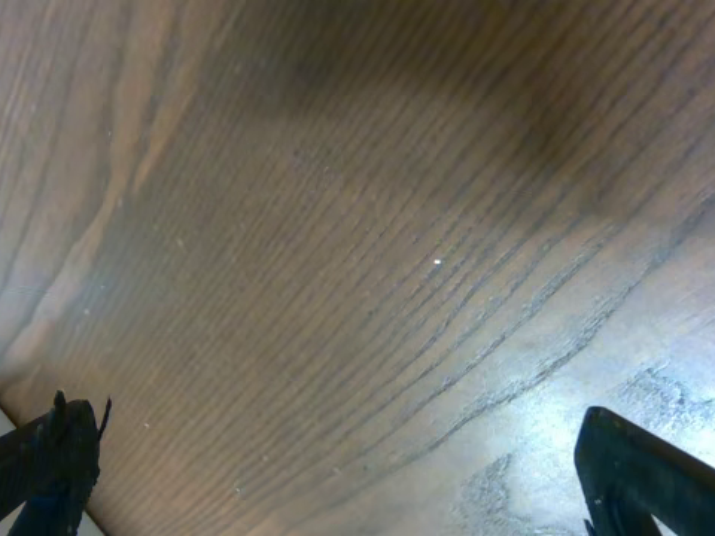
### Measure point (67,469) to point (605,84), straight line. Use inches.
6.1in

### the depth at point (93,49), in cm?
20.1cm

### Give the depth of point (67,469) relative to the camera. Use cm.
8.3cm

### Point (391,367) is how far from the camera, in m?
0.183m

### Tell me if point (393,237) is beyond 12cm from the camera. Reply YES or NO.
YES

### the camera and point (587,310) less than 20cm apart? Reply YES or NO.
YES

